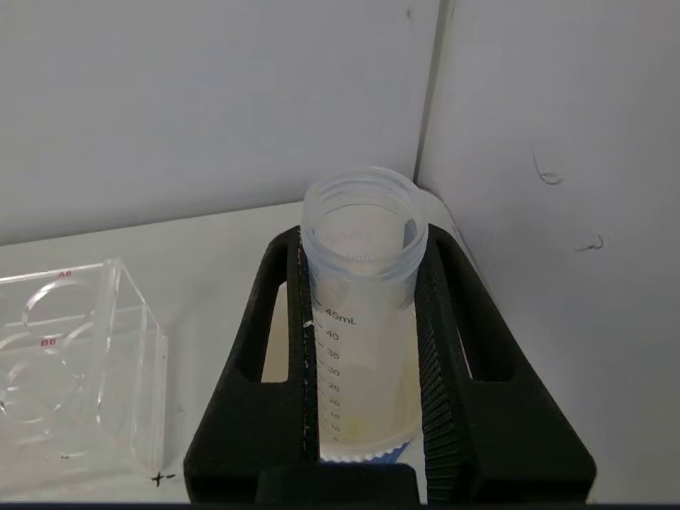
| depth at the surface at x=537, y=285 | 9 inches. |
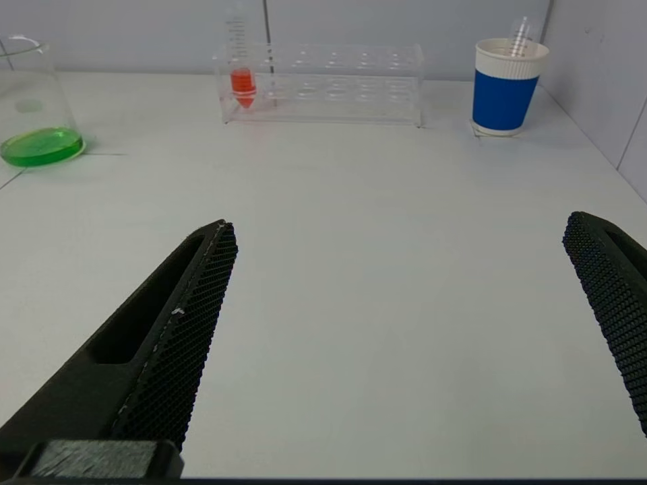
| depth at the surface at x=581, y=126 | 20 inches. |
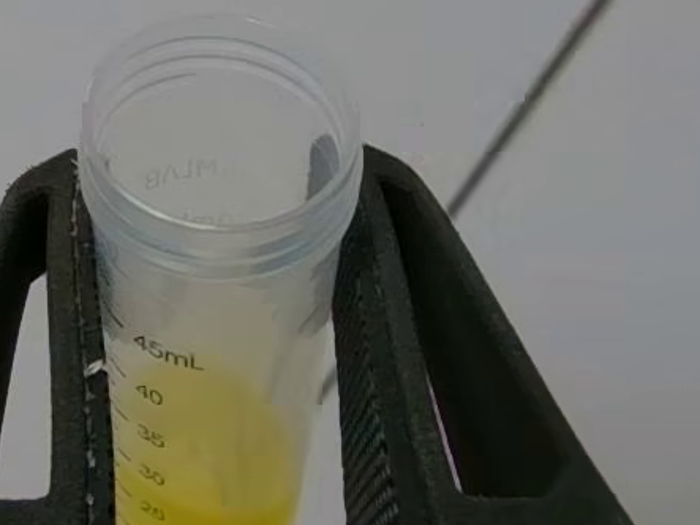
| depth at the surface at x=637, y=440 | 14 inches. |
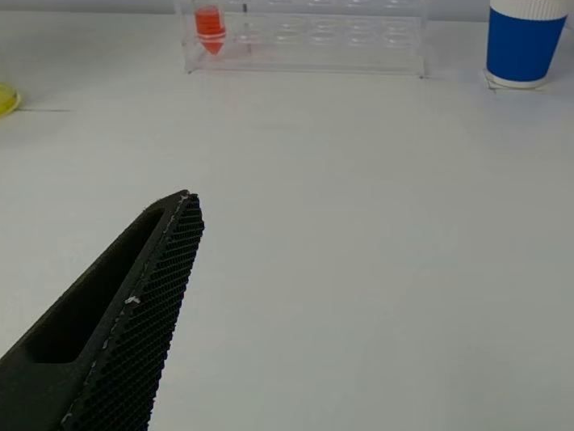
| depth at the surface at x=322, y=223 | 13 inches. |
